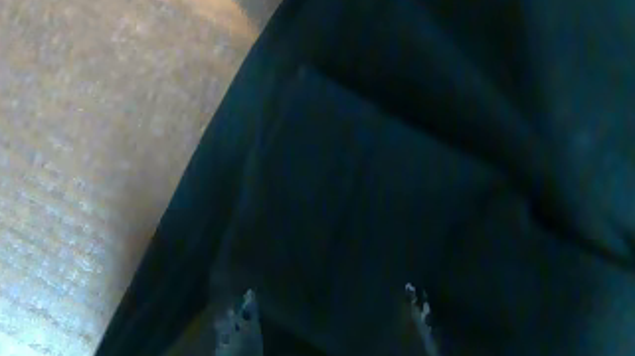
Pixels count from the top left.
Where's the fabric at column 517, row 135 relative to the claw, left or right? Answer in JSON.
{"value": "right"}

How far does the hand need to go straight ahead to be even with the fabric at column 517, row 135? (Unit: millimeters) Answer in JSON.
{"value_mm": 65}

